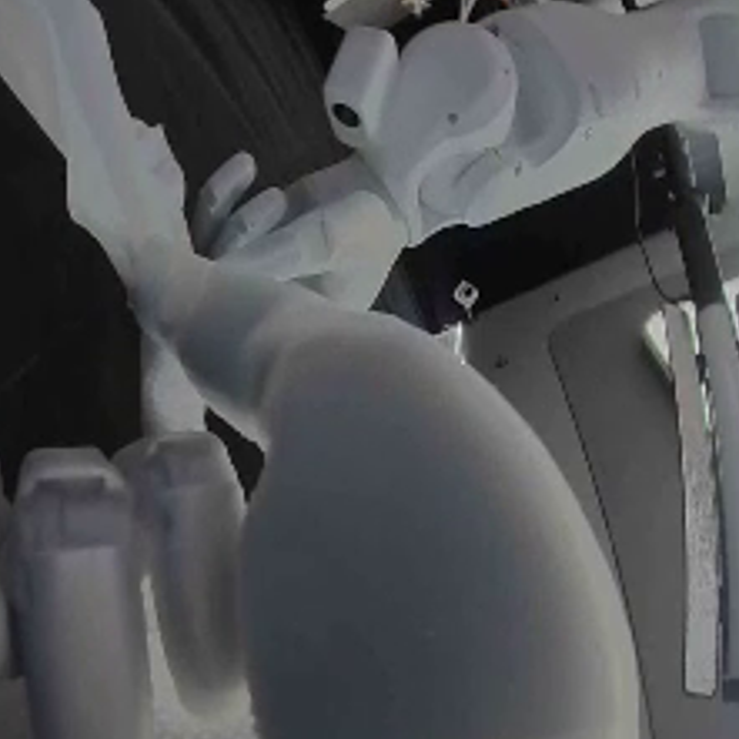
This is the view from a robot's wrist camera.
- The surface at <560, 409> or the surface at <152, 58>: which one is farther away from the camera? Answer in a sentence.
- Of the surface at <560, 409> and the surface at <152, 58>, the camera is farther from the surface at <560, 409>.
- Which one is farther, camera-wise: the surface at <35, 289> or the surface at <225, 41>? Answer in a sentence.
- Between the surface at <35, 289> and the surface at <225, 41>, the greater distance from the camera belongs to the surface at <225, 41>.
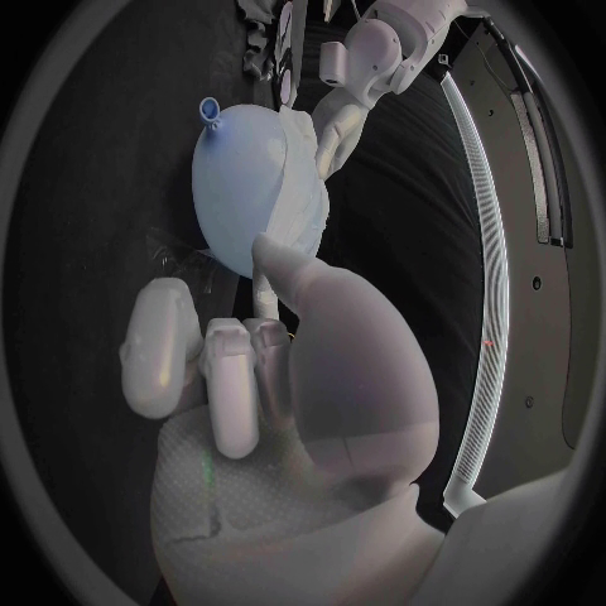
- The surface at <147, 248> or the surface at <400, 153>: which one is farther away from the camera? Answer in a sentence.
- Of the surface at <147, 248> and the surface at <400, 153>, the camera is farther from the surface at <400, 153>.
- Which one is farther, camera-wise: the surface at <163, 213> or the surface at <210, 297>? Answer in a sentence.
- Between the surface at <163, 213> and the surface at <210, 297>, the greater distance from the camera belongs to the surface at <210, 297>.
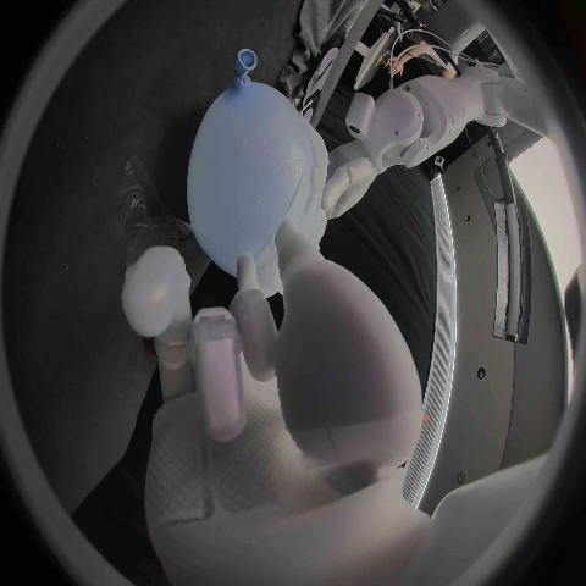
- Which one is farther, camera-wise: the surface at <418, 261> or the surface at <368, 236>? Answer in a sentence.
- Between the surface at <418, 261> and the surface at <368, 236>, the greater distance from the camera belongs to the surface at <418, 261>.
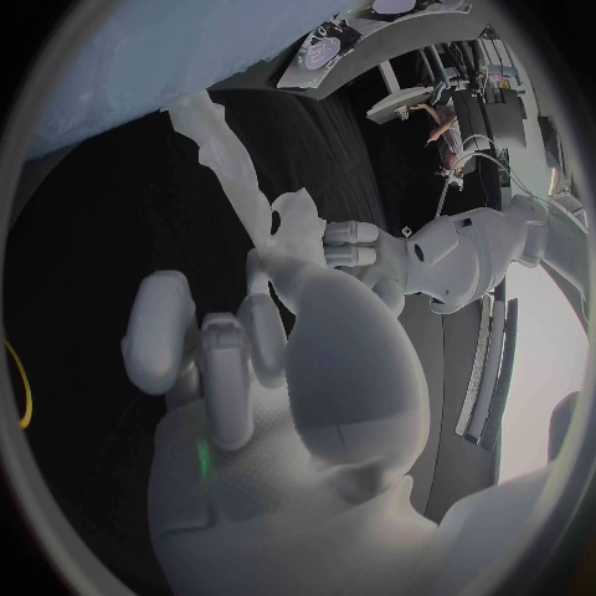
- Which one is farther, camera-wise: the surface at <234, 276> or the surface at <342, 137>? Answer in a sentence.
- Between the surface at <234, 276> and the surface at <342, 137>, the greater distance from the camera belongs to the surface at <342, 137>.
